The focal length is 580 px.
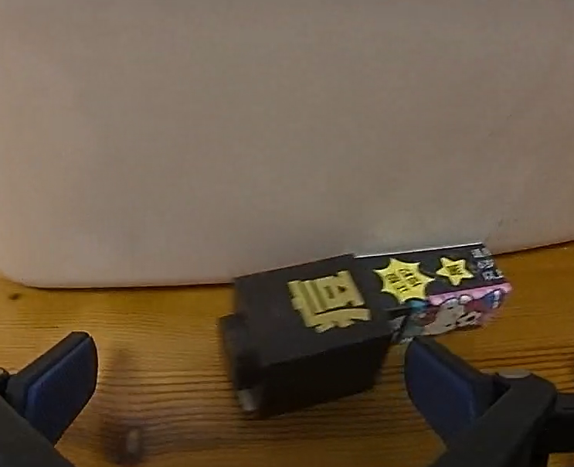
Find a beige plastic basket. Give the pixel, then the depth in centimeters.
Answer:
[291,117], 14.4 centimeters

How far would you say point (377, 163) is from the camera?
6.36 inches

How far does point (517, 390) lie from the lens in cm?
9.5

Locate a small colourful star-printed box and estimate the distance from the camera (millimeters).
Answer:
(453, 291), 183 millimeters

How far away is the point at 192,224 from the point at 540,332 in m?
0.133

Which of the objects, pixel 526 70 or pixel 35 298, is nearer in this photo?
pixel 526 70

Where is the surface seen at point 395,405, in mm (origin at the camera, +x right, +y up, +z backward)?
(35, -55, -177)

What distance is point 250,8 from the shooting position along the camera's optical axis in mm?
118

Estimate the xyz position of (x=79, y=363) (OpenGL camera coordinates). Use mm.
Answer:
(-49, -31, -129)

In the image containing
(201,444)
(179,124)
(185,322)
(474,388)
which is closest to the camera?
(474,388)

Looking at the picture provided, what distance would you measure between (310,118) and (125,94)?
0.154 feet

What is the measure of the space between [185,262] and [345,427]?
0.073 m

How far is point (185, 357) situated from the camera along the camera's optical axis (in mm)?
185

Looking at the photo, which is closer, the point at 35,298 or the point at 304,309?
the point at 304,309

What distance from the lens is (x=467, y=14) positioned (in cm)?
12.7

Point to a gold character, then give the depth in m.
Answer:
(329, 302), 0.166 m

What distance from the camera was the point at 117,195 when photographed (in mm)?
157

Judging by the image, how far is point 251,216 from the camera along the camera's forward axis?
0.562ft

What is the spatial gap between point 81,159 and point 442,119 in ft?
0.323

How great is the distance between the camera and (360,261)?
0.584 feet
